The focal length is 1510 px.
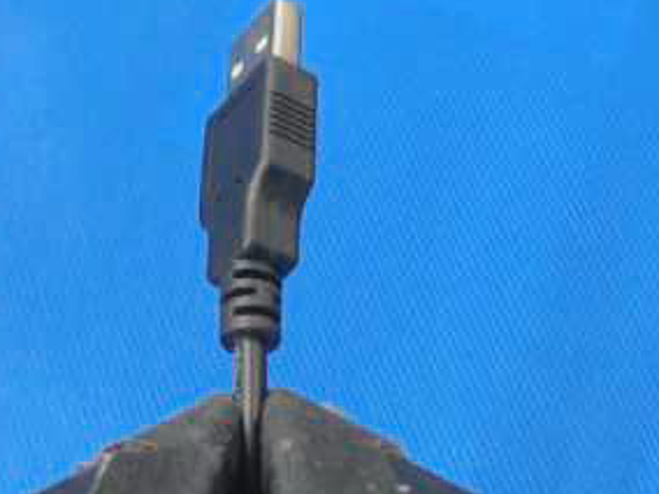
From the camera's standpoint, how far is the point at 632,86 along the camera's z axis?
0.945 ft

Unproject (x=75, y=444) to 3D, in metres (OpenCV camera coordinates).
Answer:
(-0.040, 0.031, 0.237)

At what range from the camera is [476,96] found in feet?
0.927

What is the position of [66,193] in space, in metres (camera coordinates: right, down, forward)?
(-0.046, -0.009, 0.262)

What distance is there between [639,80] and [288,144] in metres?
0.151

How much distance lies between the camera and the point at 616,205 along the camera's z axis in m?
0.273

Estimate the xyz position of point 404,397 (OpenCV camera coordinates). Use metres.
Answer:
(0.012, 0.025, 0.249)

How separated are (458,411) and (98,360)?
0.196 ft

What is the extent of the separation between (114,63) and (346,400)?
0.257ft

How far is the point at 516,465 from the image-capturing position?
0.802 ft

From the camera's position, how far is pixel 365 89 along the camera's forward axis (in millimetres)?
281

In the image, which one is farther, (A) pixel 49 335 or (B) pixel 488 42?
(B) pixel 488 42

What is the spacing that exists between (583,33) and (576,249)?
0.159ft

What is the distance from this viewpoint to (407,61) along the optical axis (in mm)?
285

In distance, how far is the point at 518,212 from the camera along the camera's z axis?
0.270 m

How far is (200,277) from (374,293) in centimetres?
3.0

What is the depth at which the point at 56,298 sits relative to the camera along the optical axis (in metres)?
0.251

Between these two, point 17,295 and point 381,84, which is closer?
point 17,295

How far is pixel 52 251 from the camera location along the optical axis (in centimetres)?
25.5

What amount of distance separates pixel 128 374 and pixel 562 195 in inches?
3.35
